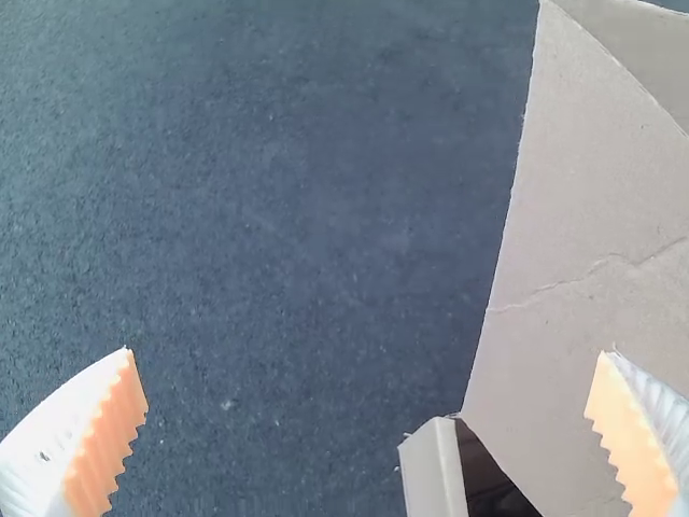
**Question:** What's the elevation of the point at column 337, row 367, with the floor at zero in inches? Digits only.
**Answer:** 0.0

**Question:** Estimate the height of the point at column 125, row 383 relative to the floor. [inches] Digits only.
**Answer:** 5.5

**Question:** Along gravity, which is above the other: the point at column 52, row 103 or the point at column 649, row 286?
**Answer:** point at column 649, row 286

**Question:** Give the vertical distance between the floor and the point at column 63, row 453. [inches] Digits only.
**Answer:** 6.3

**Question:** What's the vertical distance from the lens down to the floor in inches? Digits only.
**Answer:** 10.2

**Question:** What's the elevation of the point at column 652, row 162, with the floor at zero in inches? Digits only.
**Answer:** 5.7

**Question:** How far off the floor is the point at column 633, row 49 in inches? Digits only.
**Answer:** 6.7

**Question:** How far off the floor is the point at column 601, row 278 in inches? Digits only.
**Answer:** 4.5

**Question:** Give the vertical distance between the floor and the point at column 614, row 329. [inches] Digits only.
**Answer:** 4.2

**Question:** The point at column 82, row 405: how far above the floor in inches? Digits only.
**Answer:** 6.0

